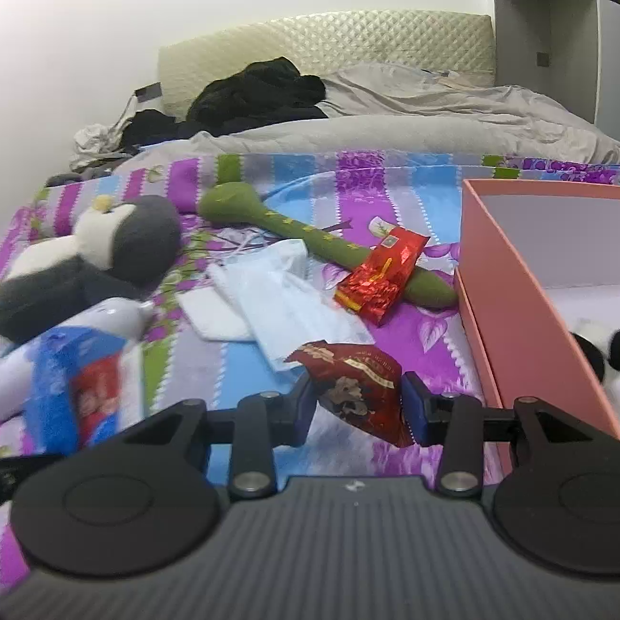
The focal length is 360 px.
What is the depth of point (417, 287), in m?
0.323
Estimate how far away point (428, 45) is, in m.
1.476
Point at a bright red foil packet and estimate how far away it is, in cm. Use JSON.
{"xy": [381, 282], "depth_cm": 32.7}
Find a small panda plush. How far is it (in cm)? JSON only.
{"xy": [613, 350], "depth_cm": 18.9}
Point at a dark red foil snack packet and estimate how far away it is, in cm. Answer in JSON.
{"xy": [358, 387], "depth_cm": 13.2}
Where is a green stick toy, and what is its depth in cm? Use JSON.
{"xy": [303, 234], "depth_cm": 41.5}
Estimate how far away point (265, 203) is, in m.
0.527
